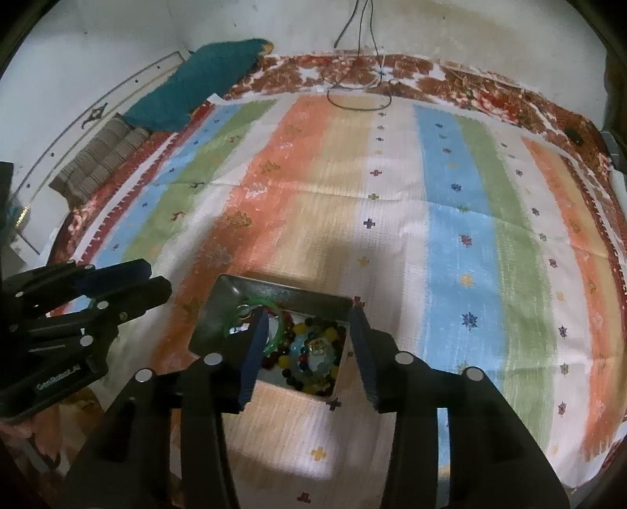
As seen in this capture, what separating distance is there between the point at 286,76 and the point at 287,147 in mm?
488

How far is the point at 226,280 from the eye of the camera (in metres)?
0.243

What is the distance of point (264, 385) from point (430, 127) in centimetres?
58.5

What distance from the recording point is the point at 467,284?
26.0 centimetres

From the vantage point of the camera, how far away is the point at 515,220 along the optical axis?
0.975 feet

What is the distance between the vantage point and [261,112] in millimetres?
562

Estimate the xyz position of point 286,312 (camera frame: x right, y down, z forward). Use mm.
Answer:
(-29, 62, 261)

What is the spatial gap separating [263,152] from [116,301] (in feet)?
1.386

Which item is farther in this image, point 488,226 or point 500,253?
point 488,226

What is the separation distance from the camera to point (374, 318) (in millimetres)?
257

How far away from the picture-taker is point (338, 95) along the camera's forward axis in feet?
1.857

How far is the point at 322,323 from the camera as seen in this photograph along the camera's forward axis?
246 millimetres

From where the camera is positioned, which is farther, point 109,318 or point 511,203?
point 511,203

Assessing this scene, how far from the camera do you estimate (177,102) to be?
0.607 m

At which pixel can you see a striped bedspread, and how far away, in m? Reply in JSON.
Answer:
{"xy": [451, 219], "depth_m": 0.309}

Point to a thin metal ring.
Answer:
(244,312)

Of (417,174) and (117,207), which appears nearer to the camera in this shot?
(417,174)

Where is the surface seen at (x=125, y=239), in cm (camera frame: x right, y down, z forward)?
(-37.5, -3.4, 37.5)

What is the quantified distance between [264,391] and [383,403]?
0.198m
